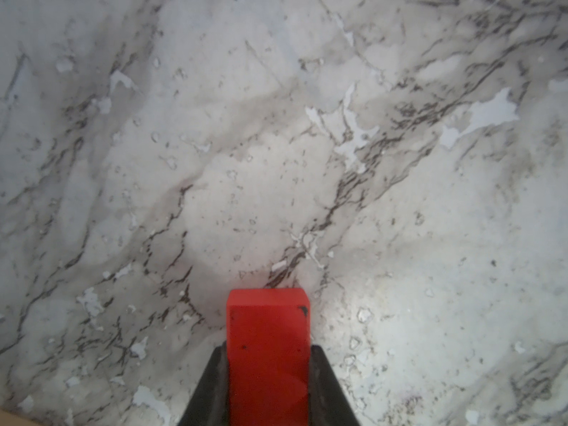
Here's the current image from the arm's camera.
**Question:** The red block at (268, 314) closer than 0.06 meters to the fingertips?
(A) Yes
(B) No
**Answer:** A

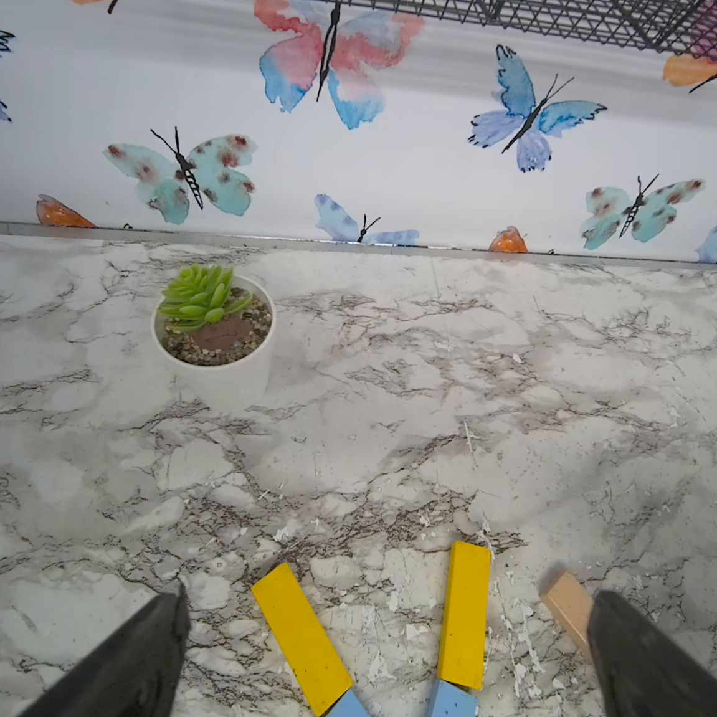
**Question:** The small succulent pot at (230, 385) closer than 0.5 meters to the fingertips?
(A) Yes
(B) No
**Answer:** A

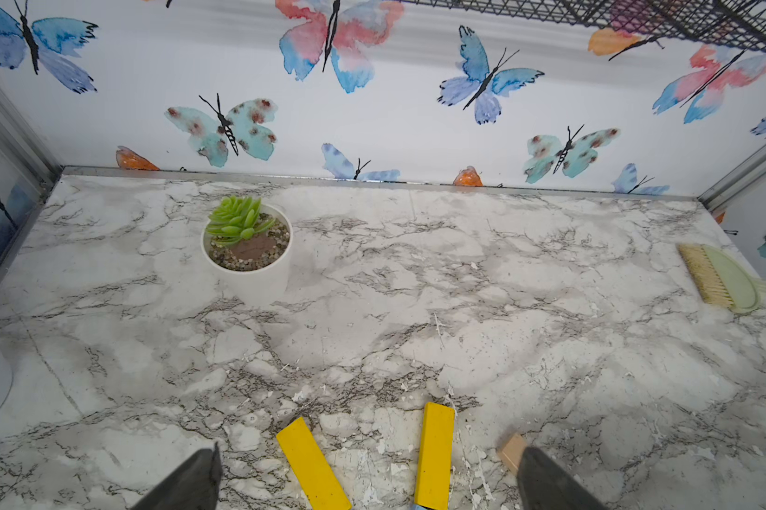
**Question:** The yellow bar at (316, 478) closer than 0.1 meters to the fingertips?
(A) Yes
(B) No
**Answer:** B

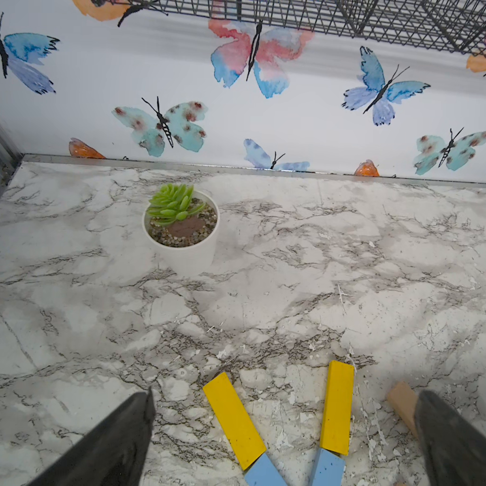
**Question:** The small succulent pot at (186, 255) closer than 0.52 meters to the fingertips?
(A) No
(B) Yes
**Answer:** B

